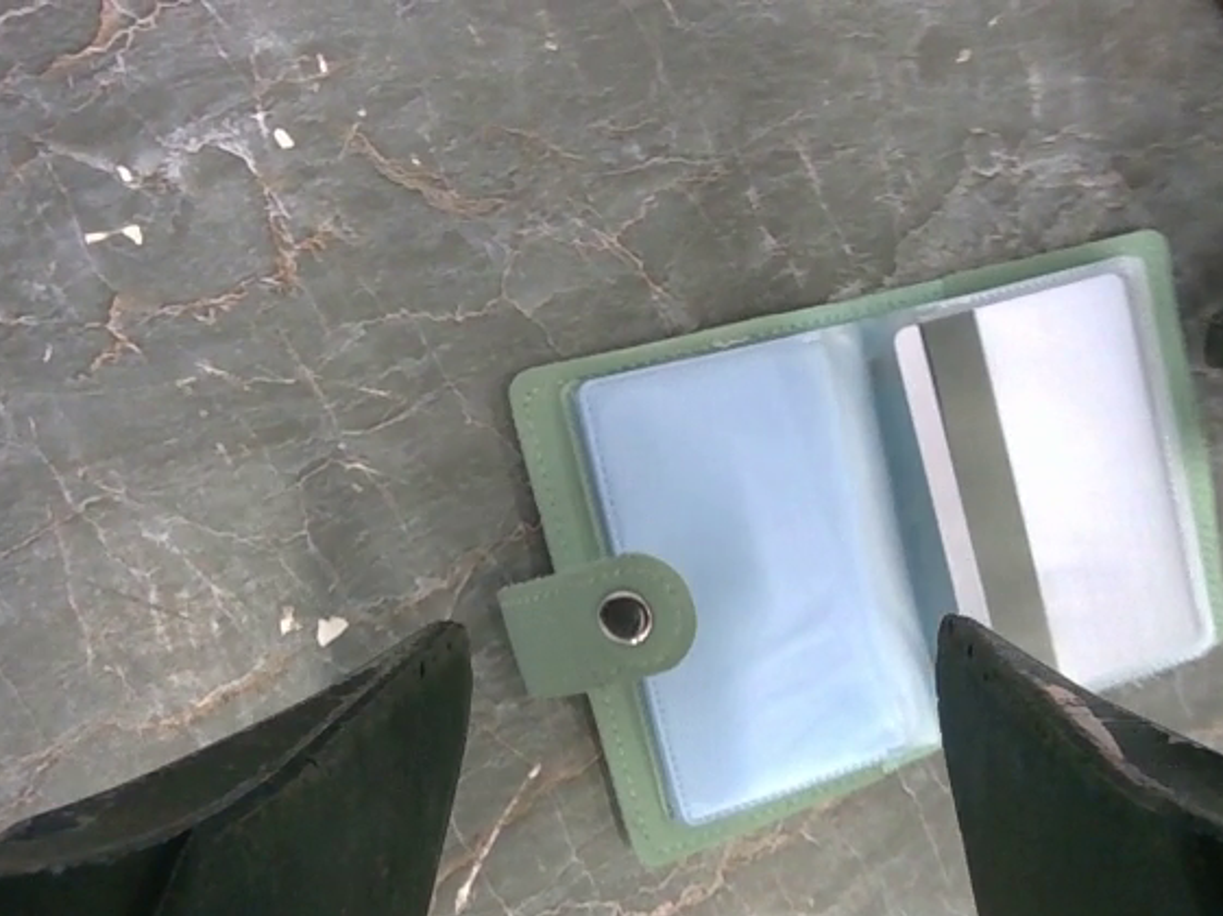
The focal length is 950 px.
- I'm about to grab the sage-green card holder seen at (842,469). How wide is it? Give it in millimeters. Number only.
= 100
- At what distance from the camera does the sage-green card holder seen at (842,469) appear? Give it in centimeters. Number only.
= 19.7
